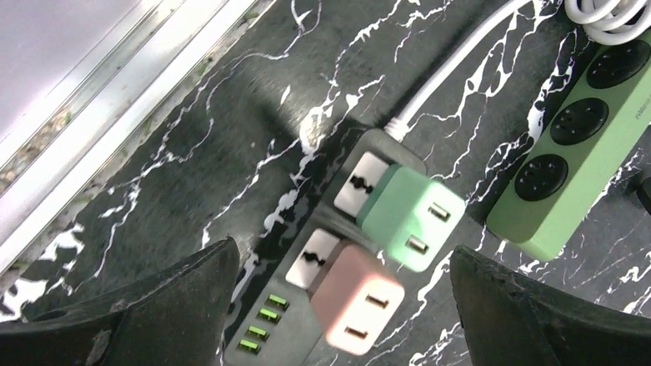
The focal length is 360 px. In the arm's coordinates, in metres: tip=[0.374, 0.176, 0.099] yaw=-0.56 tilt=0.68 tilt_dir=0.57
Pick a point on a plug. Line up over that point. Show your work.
Plug: at (411, 213)
Where the gripper would land: (312, 213)
Gap right in the image ≈ 0.033 m
Gap up in the image ≈ 0.011 m
Image right, in the arm's axes = (cos(yaw), sin(yaw)) = (cos(-0.56), sin(-0.56)) = (0.847, -0.531)
Image up, in the arm's axes = (-sin(yaw), cos(yaw)) = (0.531, 0.847)
Move = gap right · image right + gap up · image up = 0.033 · (0.847, -0.531) + 0.011 · (0.531, 0.847) = (0.034, -0.008) m
Goal = tip + move = (0.374, 0.176) + (0.034, -0.008) = (0.408, 0.168) m
Length of the move = √(0.034² + (-0.008)²) = 0.035 m
Lined up before moving (within 0.02 m)? 0.035 ≥ 0.02, so no
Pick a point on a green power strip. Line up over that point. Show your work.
Green power strip: at (627, 83)
Where the gripper would land: (312, 213)
Gap right in the image ≈ 0.201 m
Gap up in the image ≈ 0.071 m
Image right, in the arm's axes = (cos(yaw), sin(yaw)) = (cos(-0.56), sin(-0.56)) = (0.847, -0.531)
Image up, in the arm's axes = (-sin(yaw), cos(yaw)) = (0.531, 0.847)
Move = gap right · image right + gap up · image up = 0.201 · (0.847, -0.531) + 0.071 · (0.531, 0.847) = (0.208, -0.047) m
Goal = tip + move = (0.374, 0.176) + (0.208, -0.047) = (0.582, 0.129) m
Length of the move = √(0.208² + (-0.047)²) = 0.213 m
Lined up before moving (within 0.02 m)? 0.213 ≥ 0.02, so no
